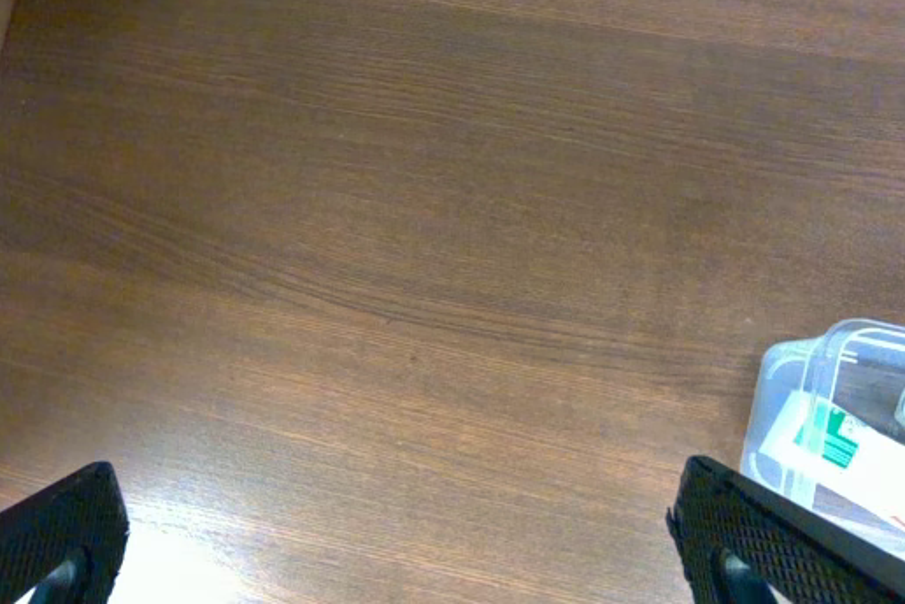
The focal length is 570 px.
remaining stroke from the fingertips to the container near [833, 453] (mm): 217
the container side relative to gripper (left/right): right
